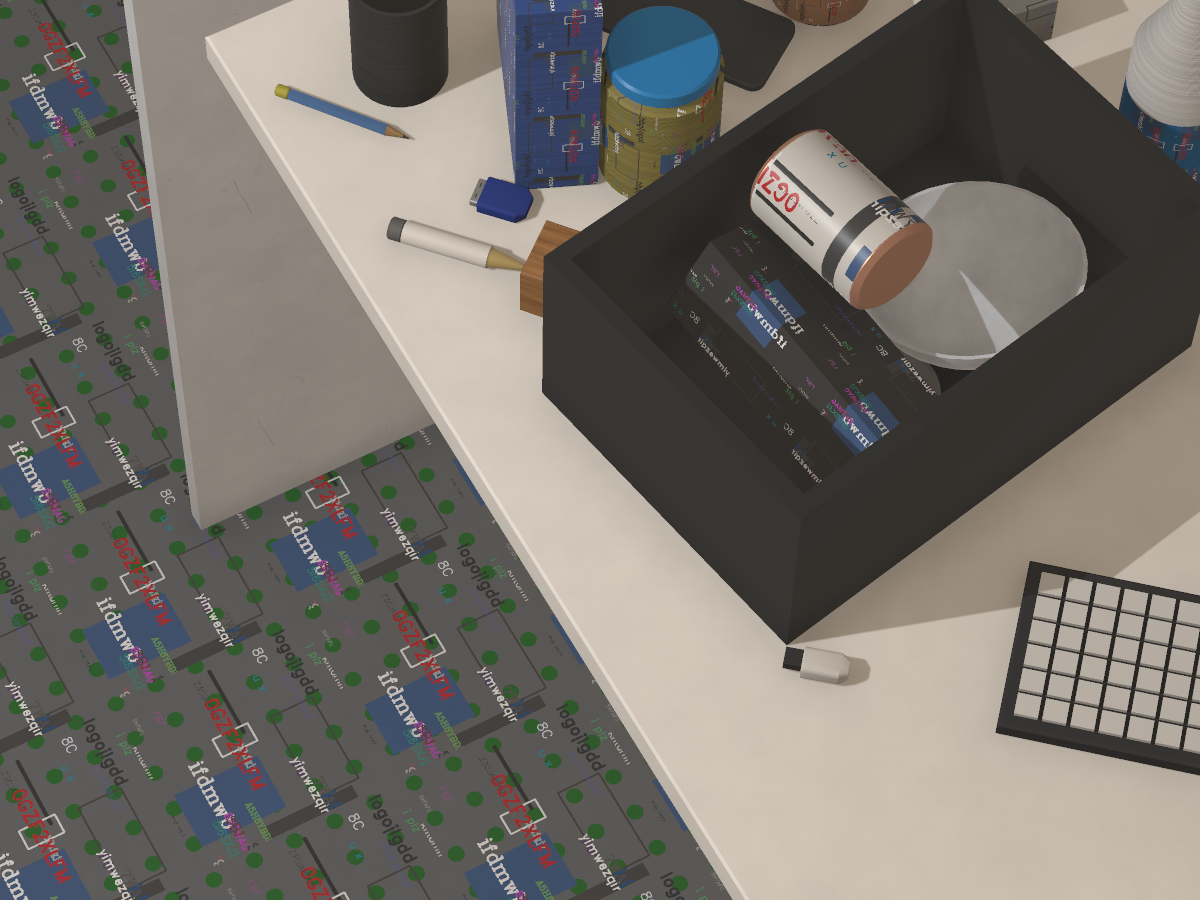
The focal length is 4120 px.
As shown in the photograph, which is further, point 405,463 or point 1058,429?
point 405,463

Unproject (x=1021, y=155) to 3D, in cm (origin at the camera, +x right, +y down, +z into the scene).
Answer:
(29.9, -20.9, 292.5)

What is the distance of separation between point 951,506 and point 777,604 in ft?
0.487

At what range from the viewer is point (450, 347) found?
2899mm

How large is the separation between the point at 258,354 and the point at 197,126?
0.369m

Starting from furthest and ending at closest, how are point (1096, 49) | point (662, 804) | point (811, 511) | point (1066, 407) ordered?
point (662, 804) > point (1096, 49) > point (1066, 407) > point (811, 511)

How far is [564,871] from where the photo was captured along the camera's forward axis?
12.067 feet

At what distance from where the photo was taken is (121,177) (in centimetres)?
406.1

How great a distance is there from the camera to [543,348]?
2.831m

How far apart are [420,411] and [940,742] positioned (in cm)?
123.3

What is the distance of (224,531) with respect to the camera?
12.644ft

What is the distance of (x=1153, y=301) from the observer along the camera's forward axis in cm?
279.5

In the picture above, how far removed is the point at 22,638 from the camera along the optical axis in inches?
149.27

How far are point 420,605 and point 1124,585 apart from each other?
1151mm

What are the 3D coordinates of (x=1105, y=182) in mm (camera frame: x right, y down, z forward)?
(350, -185, 2850)

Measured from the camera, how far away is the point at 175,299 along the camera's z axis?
138.69 inches

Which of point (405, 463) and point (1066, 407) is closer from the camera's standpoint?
point (1066, 407)
